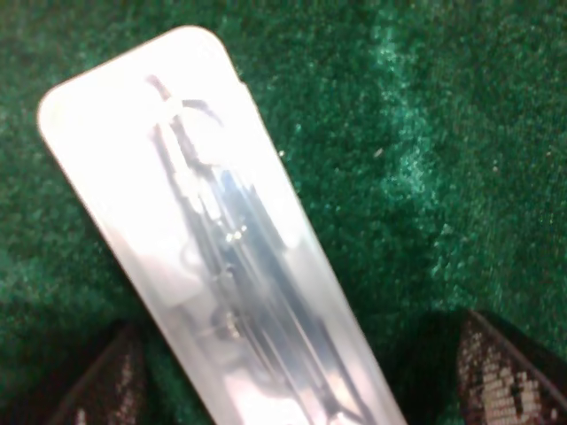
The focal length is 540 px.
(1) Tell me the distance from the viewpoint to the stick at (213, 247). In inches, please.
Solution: 4.3 inches
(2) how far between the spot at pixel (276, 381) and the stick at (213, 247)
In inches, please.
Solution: 1.3 inches
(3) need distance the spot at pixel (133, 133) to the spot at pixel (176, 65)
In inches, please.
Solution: 0.6 inches
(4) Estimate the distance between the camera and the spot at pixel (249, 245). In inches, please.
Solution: 4.3 inches
